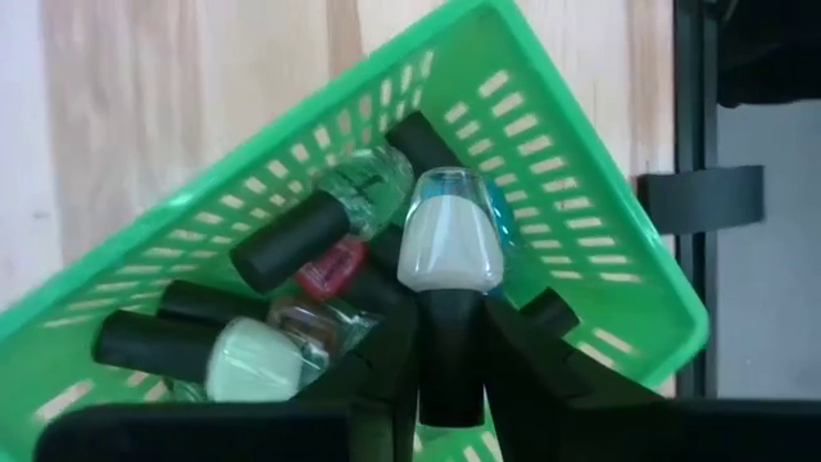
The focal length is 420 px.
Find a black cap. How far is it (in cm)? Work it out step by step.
Location: (295, 239)
Edge pixels: (242, 276), (342, 204)
Size in the image = sqrt((342 - 242)^2 + (276 - 204)^2) = 123 px
Physical size: about 3.5 cm
Depth = focal length * physical size / size in the image = 420 * 3.5 / 123 = 12.0 cm
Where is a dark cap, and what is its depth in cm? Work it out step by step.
Location: (193, 302)
Edge pixels: (160, 298), (265, 313)
Size in the image = sqrt((265 - 160)^2 + (313 - 298)^2) = 106 px
Physical size: about 3.1 cm
Depth = focal length * physical size / size in the image = 420 * 3.1 / 106 = 12.3 cm
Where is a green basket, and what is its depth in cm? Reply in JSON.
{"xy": [466, 69], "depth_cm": 11.6}
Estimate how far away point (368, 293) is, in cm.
13.8
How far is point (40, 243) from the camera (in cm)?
13.7
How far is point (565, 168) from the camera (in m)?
0.116
